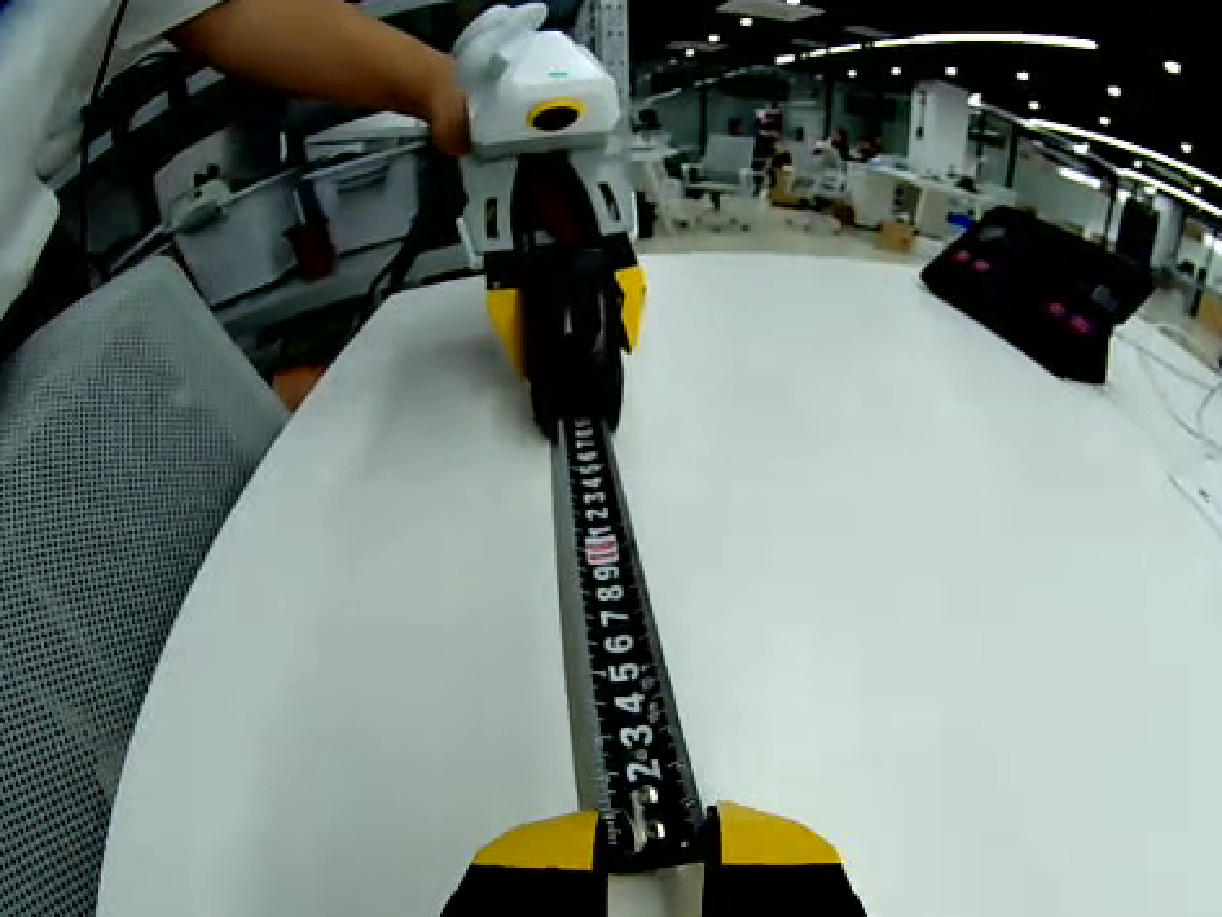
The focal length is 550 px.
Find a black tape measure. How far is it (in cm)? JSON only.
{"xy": [630, 739], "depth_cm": 13.4}
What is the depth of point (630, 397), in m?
0.30
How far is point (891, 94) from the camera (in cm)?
410.2
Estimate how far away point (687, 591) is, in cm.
18.4
